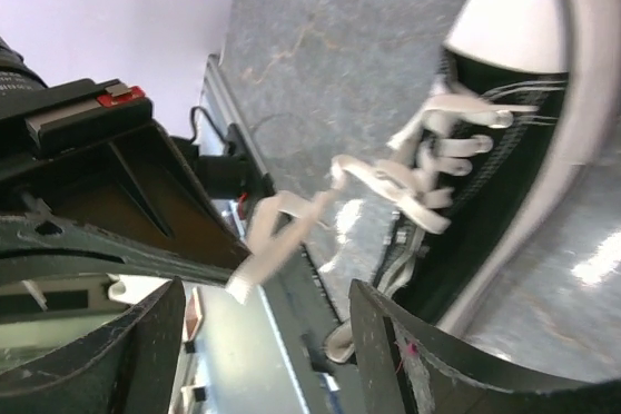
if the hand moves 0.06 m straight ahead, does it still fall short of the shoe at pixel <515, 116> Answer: Yes
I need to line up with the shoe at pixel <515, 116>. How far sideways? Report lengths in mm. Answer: 114 to the right
